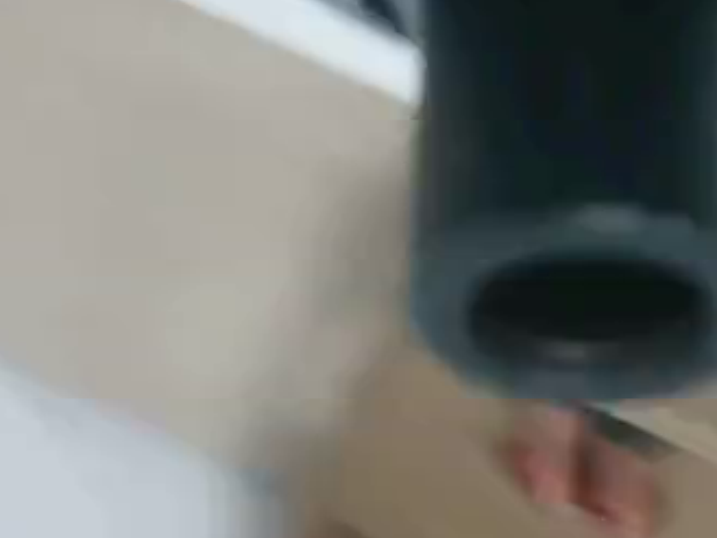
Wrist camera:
camera proximity the spot at (661,7) vs the spot at (262,488) ... the spot at (661,7)
the black sleeve at (587,59) depth (from camera) ... 10.4 centimetres
camera depth of the spot at (709,1) ... 10.8 centimetres
